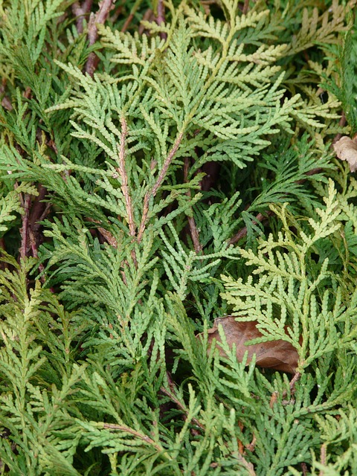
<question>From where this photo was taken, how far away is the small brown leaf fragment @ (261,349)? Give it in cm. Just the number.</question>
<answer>39.9</answer>
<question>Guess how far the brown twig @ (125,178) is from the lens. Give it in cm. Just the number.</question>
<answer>40.7</answer>
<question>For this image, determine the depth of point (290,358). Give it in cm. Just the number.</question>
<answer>39.8</answer>
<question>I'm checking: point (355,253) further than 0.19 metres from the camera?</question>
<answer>yes</answer>
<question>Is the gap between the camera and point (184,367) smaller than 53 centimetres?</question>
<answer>yes</answer>
